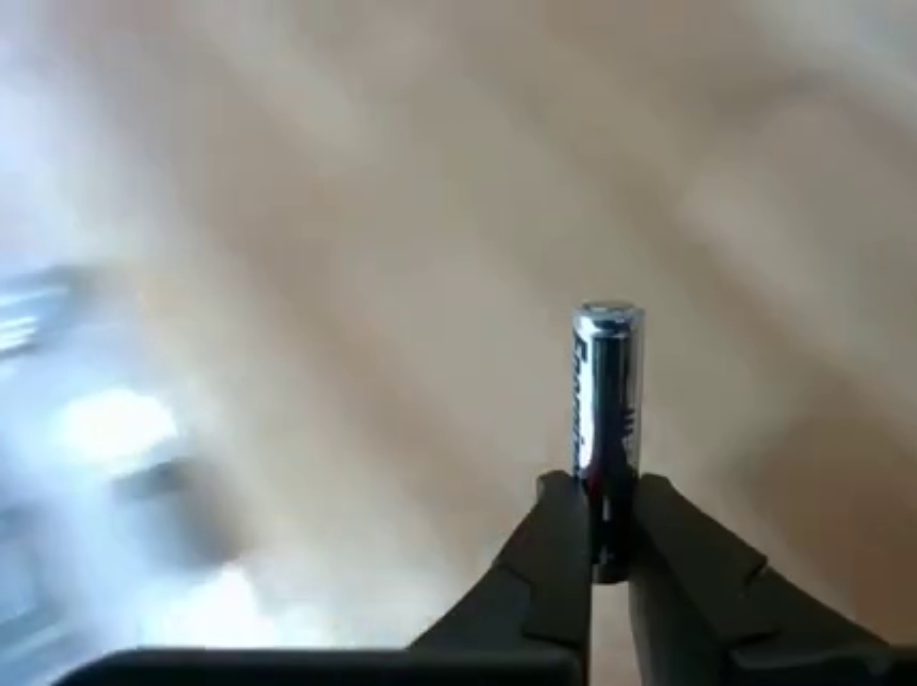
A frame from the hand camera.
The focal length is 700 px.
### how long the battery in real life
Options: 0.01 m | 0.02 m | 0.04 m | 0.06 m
0.04 m

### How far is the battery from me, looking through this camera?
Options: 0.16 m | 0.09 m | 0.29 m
0.09 m

